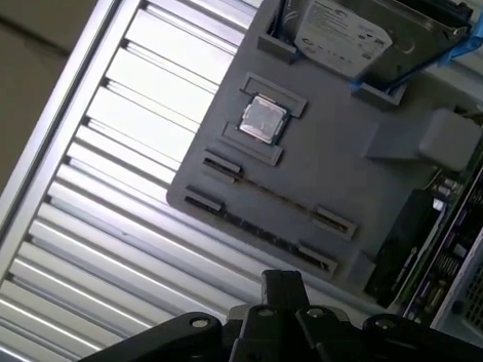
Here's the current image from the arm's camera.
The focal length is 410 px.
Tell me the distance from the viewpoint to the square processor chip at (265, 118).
Approx. 34.6 cm
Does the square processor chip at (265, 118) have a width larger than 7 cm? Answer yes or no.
No
